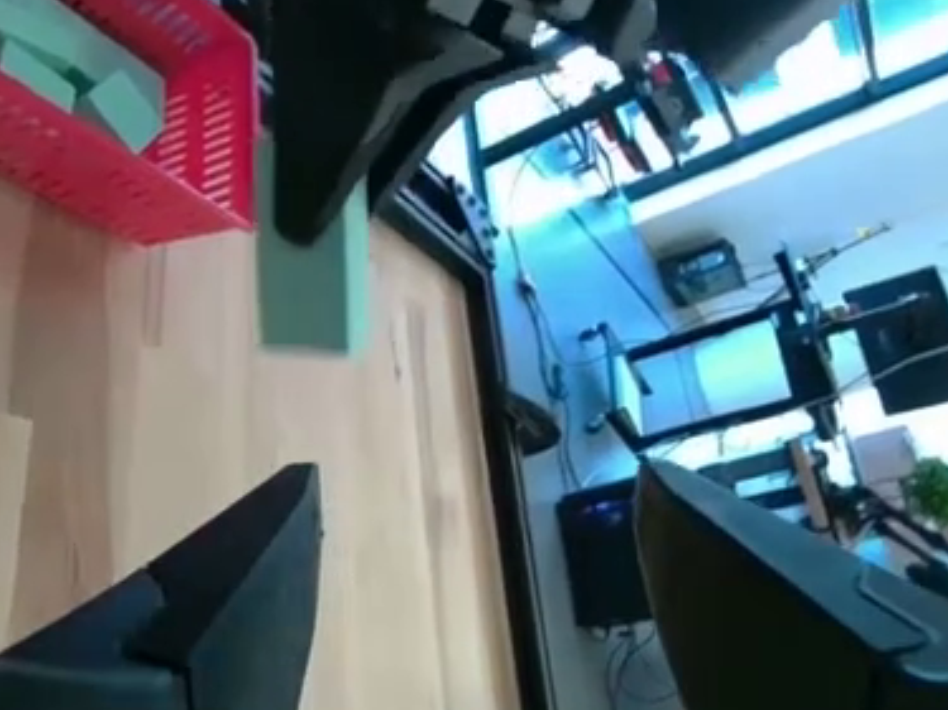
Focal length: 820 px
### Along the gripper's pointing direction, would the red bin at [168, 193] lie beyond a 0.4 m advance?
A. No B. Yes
A

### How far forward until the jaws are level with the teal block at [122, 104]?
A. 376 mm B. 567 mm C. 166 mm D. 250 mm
D

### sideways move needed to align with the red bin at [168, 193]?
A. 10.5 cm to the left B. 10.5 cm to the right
A

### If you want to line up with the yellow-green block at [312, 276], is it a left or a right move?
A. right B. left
B

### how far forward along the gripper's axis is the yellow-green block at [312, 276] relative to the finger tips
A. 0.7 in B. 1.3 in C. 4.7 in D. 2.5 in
C

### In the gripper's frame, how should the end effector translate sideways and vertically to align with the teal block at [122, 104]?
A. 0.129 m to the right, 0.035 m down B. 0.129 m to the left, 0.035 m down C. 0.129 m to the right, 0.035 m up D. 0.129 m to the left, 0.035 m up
D

